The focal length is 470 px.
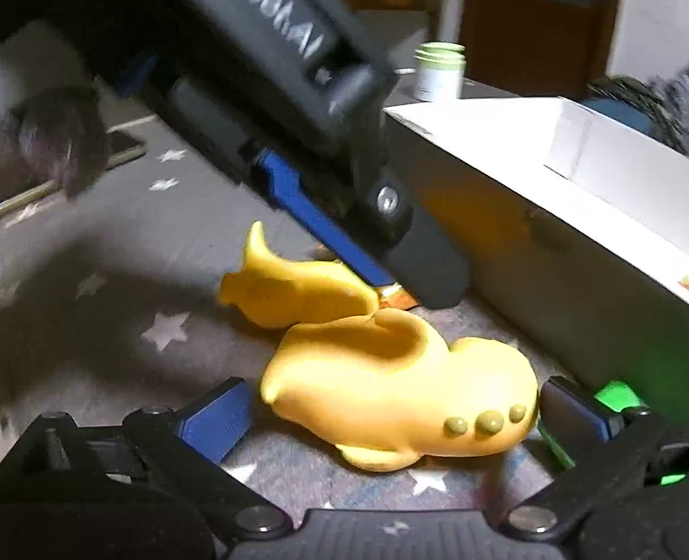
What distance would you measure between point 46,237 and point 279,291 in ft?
0.661

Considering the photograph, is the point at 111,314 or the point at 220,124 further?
the point at 111,314

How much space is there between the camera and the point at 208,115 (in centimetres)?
12.8

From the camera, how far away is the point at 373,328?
137 millimetres

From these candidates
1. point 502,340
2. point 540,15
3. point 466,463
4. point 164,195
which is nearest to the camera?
point 466,463

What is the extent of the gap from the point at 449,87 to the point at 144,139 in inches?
14.13

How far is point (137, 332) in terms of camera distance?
0.207m

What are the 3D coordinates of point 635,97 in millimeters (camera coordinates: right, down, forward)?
(913, -585, 1188)

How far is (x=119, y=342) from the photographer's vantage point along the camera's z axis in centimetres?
20.1

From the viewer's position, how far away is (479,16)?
2.059 meters

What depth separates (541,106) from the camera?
321 mm

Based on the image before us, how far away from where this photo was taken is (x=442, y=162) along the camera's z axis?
8.78 inches

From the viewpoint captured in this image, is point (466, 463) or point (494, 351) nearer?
point (494, 351)

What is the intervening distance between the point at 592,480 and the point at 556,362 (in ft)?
0.486

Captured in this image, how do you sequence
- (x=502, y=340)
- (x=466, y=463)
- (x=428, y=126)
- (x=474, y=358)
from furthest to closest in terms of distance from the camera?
1. (x=428, y=126)
2. (x=502, y=340)
3. (x=466, y=463)
4. (x=474, y=358)

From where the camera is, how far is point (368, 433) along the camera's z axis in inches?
5.19

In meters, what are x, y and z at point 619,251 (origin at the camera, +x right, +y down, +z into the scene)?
(0.101, -0.010, 0.151)

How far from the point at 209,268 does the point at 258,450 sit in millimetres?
119

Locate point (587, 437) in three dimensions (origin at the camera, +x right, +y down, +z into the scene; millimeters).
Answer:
(56, 38, 94)

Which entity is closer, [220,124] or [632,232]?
[220,124]

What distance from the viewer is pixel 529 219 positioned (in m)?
0.184

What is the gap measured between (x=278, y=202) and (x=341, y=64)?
69 mm

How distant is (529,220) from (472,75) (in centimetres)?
241.4
